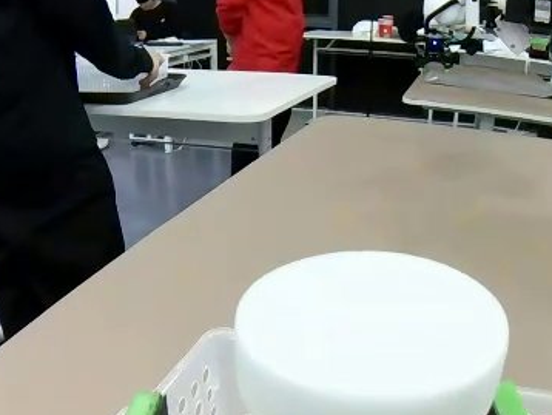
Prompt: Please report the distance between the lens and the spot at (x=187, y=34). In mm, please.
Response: 5188 millimetres.

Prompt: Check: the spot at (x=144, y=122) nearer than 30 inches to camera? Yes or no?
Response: No.

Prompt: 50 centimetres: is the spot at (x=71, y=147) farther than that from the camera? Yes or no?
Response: Yes.

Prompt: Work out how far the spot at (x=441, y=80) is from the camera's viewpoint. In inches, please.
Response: 88.3 inches.

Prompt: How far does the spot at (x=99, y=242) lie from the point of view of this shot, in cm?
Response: 116.9 centimetres.

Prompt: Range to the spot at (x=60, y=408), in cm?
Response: 31.1 centimetres.

